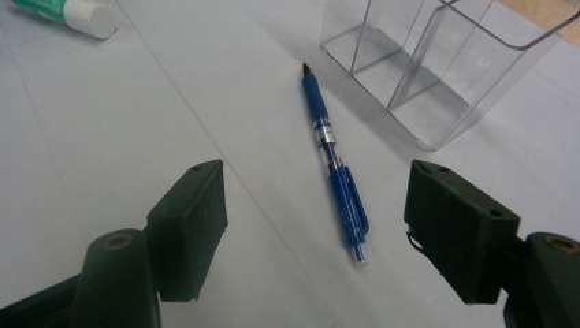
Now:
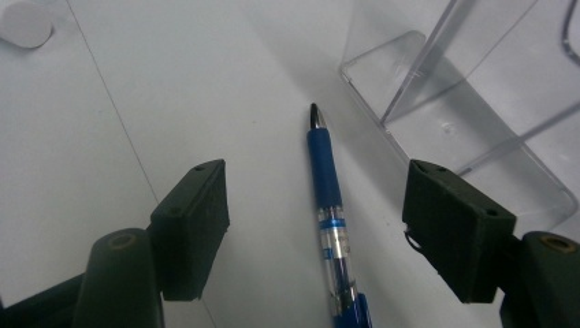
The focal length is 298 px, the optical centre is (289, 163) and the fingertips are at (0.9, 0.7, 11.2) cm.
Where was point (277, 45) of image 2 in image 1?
[276, 34]
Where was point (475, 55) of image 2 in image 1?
[403, 29]
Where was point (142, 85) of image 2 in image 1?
[184, 59]
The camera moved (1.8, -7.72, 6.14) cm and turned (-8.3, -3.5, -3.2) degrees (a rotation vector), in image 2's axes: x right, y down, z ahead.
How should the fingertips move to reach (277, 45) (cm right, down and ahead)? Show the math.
Same point in image 1: (276, 34)
Lens distortion: small
Corrected for the turn = (276, 34) rotated by (8.3, 3.5, 3.2) degrees = (303, -21)
Parallax in y = -21 - 45 = -66 px
Pixels from centre = -21 - 163 = -184 px
Depth = (focal length × move down - pixels from centre × move ahead) / parallax = (298 × (-7.72) - (-184) × 6.14) / (-66) = (-2300.56 - (-1129.76)) / (-66) = -1170.8 / (-66) = 17.7 cm
Right of the camera = (x - centre x) × depth / focal length = (277 - 289) × 17.7 / 298 = -0.7 cm
Down from the camera = (y - centre y) × depth / focal length = (45 - 163) × 17.7 / 298 = -7.0 cm
From the fingertips = (right, down, depth) - fingertips = (-0.7, -7.0, 17.7) - (0.9, 0.7, 11.2) = (-1.6, -7.7, 6.5) cm
Between the fingers? no
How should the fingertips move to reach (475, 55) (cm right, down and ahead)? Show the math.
Same point in image 1: (403, 29)
Lens distortion: small
Corrected for the turn = (403, 29) rotated by (8.3, 3.5, 3.2) degrees = (444, -24)
Parallax in y = -24 - 55 = -79 px
Pixels from centre = -24 - 163 = -187 px
Depth = (focal length × move down - pixels from centre × move ahead) / parallax = (298 × (-7.72) - (-187) × 6.14) / (-79) = (-2300.56 - (-1148.18)) / (-79) = -1152.38 / (-79) = 14.6 cm
Right of the camera = (x - centre x) × depth / focal length = (475 - 289) × 14.6 / 298 = 9.1 cm
Down from the camera = (y - centre y) × depth / focal length = (55 - 163) × 14.6 / 298 = -5.3 cm
From the fingertips = (right, down, depth) - fingertips = (9.1, -5.3, 14.6) - (0.9, 0.7, 11.2) = (8.2, -6.0, 3.4) cm
Between the fingers? no
